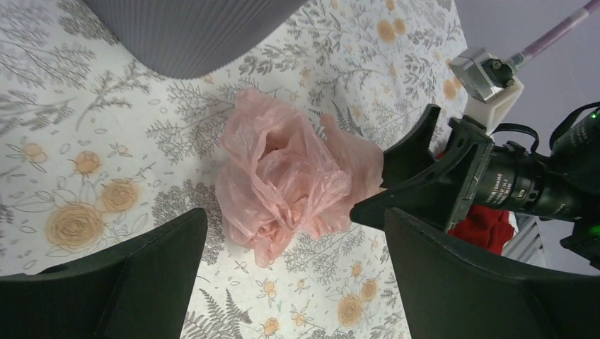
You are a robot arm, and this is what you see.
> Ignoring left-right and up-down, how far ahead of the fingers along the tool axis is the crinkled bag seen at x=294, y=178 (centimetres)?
8.6 cm
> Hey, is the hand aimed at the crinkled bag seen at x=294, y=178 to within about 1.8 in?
no
